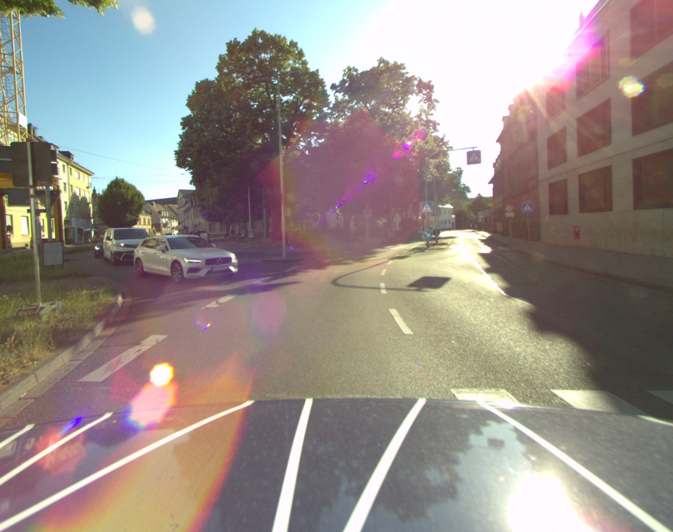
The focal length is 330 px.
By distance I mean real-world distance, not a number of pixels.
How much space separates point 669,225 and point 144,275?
1844cm

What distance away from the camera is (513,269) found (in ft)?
44.8

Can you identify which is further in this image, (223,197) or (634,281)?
(223,197)

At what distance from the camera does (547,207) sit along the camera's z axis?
77.9 ft

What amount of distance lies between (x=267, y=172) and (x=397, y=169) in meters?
9.90

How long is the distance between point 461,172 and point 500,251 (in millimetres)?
37100

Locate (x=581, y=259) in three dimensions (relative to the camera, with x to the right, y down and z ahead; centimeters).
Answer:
(1049, -38, 1553)

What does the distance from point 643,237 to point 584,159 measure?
19.3 feet

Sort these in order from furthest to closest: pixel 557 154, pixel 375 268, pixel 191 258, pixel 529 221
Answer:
pixel 529 221
pixel 557 154
pixel 375 268
pixel 191 258

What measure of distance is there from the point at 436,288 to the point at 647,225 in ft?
34.4

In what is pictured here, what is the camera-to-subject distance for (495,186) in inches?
2075

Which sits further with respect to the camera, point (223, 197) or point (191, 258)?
point (223, 197)

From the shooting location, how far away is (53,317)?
533 cm

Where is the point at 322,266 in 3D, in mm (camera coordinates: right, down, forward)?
(-699, -27, 14674)

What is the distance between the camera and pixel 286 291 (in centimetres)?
898

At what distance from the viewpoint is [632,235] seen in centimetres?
1481

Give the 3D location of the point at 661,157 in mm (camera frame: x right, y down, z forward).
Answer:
(11755, -4023, 12929)

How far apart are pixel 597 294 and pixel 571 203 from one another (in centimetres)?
1358

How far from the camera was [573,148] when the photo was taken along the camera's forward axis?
1908cm

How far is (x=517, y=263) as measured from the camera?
1555cm

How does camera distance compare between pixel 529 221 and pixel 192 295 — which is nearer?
pixel 192 295

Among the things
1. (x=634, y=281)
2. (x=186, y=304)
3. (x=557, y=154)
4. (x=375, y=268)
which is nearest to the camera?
(x=186, y=304)

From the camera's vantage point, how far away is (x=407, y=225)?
166 ft
